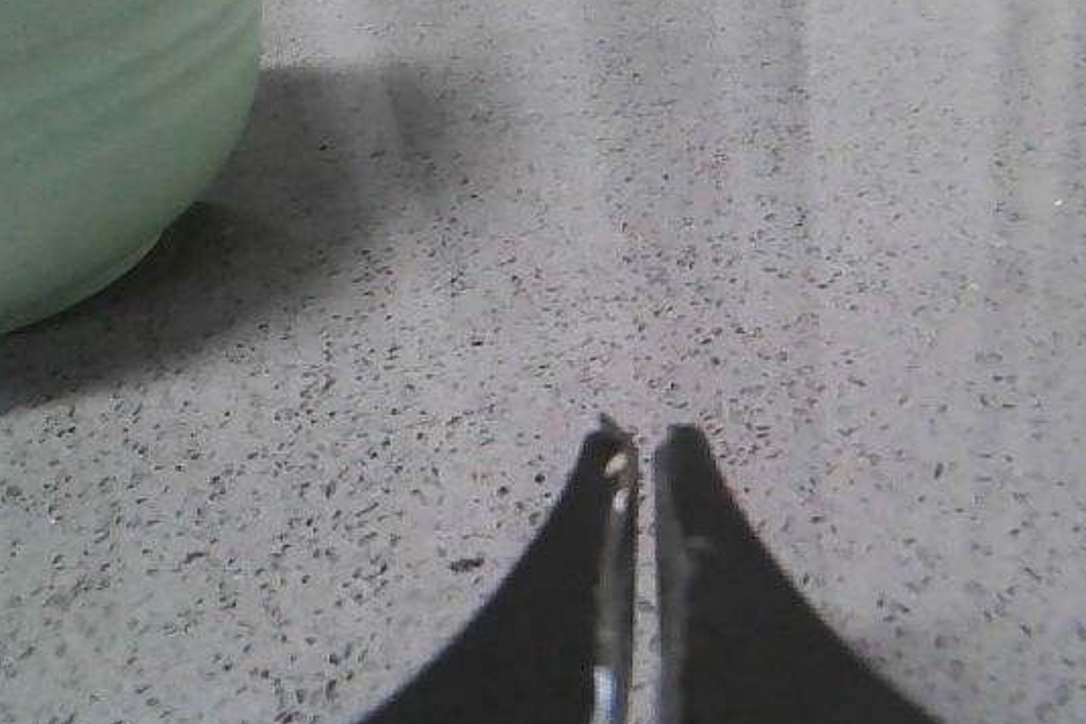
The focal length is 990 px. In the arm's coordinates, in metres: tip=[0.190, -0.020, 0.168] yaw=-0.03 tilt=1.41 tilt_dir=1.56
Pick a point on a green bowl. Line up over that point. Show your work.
Green bowl: pixel (90, 45)
Where the gripper would land: below the image
Offset right in the image ≈ -0.111 m
Offset up in the image ≈ 0.121 m
Image right, in the arm's axes = (cos(yaw), sin(yaw)) = (cos(-0.03), sin(-0.03)) = (1.000, -0.030)
Image up, in the arm's axes = (-sin(yaw), cos(yaw)) = (0.030, 1.000)
Move = offset right · image right + offset up · image up = -0.111 · (1.000, -0.030) + 0.121 · (0.030, 1.000) = (-0.107, 0.124) m
New position = tip + move = (0.190, -0.020) + (-0.107, 0.124) = (0.083, 0.104) m
Distance to move = √((-0.107)² + 0.124²) = 0.164 m
Lined up to begin with (within 0.02 m)? 0.164 ≥ 0.02, so no
